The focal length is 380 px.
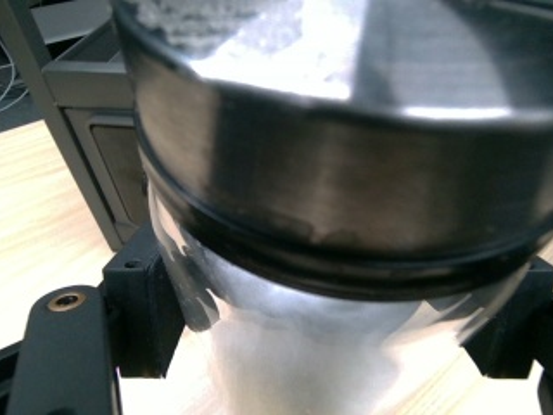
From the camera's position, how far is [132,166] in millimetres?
211

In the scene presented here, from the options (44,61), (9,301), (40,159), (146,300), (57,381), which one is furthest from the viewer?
(40,159)

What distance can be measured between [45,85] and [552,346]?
0.731ft

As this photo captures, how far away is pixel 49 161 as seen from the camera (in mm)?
364

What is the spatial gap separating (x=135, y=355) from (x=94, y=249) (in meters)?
0.235

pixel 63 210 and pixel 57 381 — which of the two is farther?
pixel 63 210

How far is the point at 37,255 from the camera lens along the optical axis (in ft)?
0.928

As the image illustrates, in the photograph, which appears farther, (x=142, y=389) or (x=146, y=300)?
(x=142, y=389)

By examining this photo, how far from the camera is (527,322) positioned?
0.075 meters

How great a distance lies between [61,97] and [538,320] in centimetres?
21.6

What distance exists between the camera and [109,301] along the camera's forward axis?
0.075 m

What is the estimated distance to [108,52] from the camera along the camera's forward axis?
0.223 m

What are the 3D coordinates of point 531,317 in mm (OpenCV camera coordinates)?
(52, 22, 75)

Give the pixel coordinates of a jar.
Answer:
[325, 260]

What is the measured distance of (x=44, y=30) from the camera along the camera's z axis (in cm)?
159.8

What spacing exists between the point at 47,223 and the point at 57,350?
11.53 inches

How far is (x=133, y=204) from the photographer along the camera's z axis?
233 millimetres

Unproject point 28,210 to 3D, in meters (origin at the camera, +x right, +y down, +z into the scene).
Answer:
(-0.210, 0.002, 0.317)
